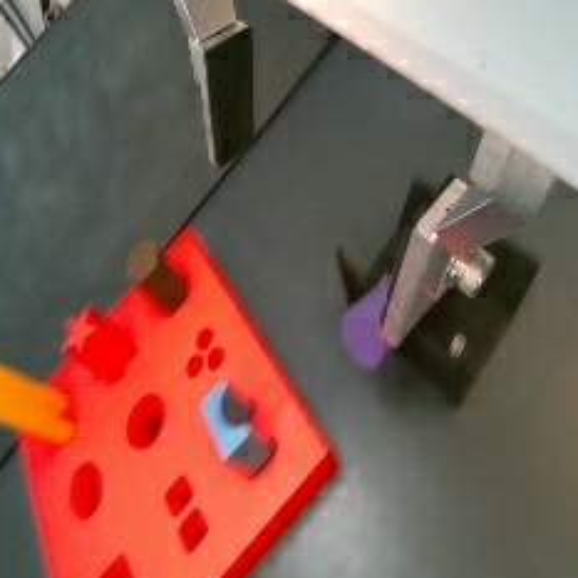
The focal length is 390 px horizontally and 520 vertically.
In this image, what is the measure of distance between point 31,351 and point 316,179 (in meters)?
0.354

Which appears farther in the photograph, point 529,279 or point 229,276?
point 229,276

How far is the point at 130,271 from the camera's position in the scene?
1.114 ft

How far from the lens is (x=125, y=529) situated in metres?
0.311

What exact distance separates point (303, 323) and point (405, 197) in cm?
14.5

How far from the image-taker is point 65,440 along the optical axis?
0.353 metres

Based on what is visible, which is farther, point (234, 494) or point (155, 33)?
point (155, 33)

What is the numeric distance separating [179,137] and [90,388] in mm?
233

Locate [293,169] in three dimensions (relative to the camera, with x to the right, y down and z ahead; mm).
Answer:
(6, -105, 460)

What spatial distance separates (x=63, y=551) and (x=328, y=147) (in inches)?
15.79

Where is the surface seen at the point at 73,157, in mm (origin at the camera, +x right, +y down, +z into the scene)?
(-239, -109, 425)

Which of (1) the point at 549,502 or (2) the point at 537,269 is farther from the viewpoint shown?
(2) the point at 537,269

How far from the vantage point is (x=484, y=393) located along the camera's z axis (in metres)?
0.320

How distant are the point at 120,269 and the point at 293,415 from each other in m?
0.265

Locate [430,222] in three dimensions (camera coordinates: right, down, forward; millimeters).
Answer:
(37, -13, 104)

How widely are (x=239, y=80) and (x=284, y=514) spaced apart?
0.806 feet

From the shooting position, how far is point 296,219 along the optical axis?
0.434m

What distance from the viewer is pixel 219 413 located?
269mm

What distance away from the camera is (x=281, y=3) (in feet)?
1.577

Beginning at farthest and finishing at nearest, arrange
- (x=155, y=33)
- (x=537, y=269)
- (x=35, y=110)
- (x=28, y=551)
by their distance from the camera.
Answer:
1. (x=155, y=33)
2. (x=35, y=110)
3. (x=28, y=551)
4. (x=537, y=269)

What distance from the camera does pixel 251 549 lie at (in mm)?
292

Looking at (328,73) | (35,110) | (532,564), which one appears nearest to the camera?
(532,564)

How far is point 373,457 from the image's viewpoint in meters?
0.327
